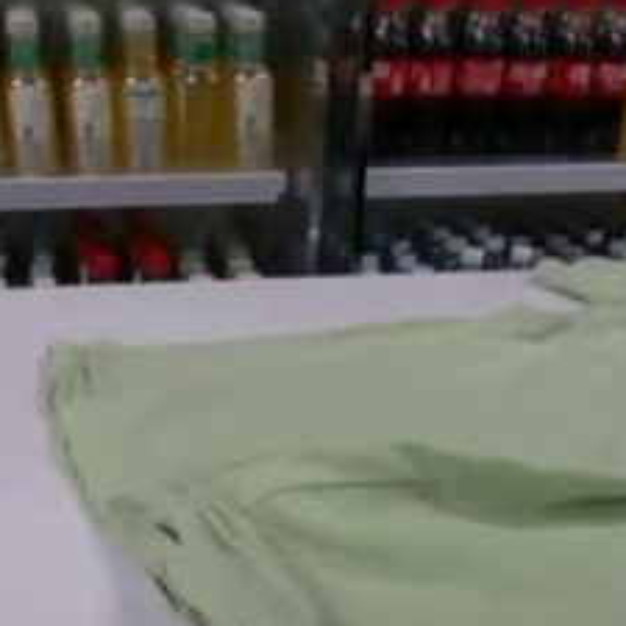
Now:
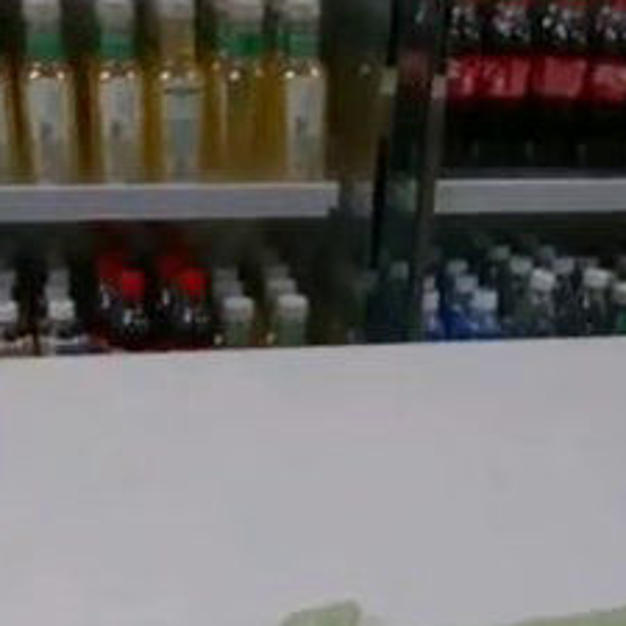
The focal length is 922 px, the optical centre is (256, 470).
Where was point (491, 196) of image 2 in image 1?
[420, 182]
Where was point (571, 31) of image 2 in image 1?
[489, 36]
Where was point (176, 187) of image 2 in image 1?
[143, 178]
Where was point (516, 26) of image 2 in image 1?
[438, 32]
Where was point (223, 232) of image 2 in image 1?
[192, 219]
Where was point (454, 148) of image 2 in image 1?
[385, 141]
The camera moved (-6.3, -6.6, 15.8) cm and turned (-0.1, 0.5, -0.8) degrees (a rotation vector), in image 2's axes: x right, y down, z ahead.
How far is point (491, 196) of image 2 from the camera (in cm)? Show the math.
Match in image 1: (420, 182)
Lens distortion: small
Without the rotation = (420, 182) rotated by (0.1, -0.5, 0.8) degrees = (416, 183)
Parallax in x = 416 - 491 = -75 px
Pixels from centre = 416 - 256 = 160 px
Depth = (focal length * move right - pixels from centre * move ahead) / parallax = (922 * (-6.3) - 160 * 15.8) / (-75) = (-5808.6 - 2528) / (-75) = -8336.6 / (-75) = 111.2 cm
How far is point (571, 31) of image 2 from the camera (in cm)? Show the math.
Match in image 1: (489, 36)
Lens distortion: small
Without the rotation = (489, 36) rotated by (0.1, -0.5, 0.8) degrees = (487, 38)
Parallax in x = 487 - 571 = -84 px
Pixels from centre = 487 - 256 = 231 px
Depth = (focal length * move right - pixels from centre * move ahead) / parallax = (922 * (-6.3) - 231 * 15.8) / (-84) = (-5808.6 - 3649.8) / (-84) = -9458.4 / (-84) = 112.6 cm
